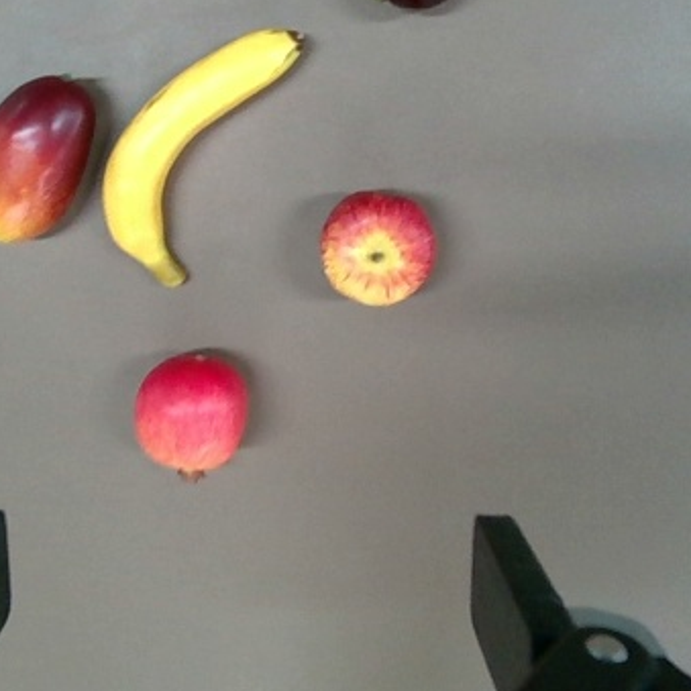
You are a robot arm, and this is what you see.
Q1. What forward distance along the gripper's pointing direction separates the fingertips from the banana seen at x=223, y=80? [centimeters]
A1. 35.3 cm

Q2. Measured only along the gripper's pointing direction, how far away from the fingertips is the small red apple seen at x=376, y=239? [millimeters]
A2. 329 mm

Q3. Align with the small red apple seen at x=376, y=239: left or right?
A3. right

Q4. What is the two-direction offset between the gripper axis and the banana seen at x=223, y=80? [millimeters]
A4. left 33 mm; up 145 mm

